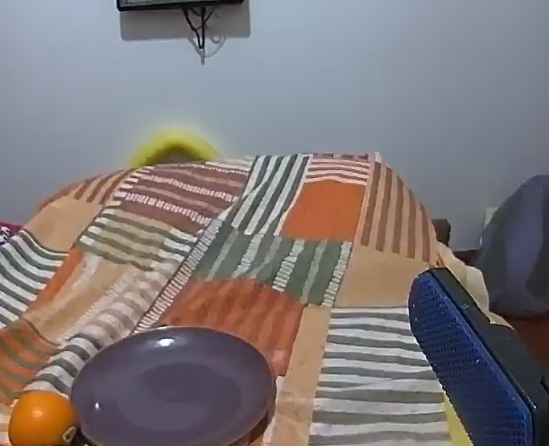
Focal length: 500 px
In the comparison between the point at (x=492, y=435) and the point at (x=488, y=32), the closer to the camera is the point at (x=492, y=435).
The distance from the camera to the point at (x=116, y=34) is 144.1 cm.
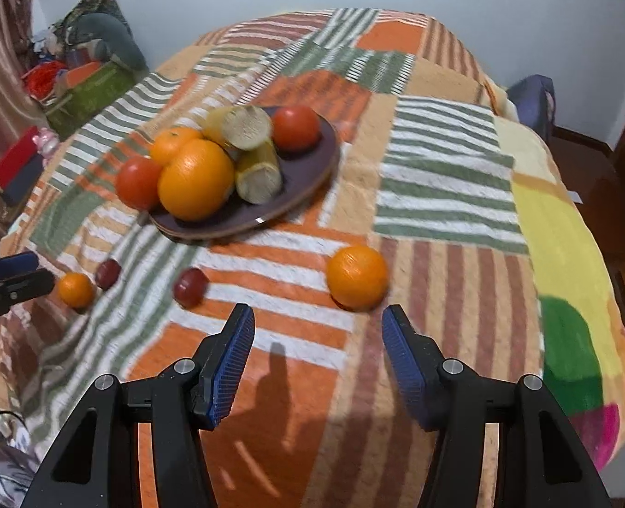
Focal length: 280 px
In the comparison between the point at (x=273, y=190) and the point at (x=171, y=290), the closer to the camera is the point at (x=171, y=290).
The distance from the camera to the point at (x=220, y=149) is 20.1 cm.
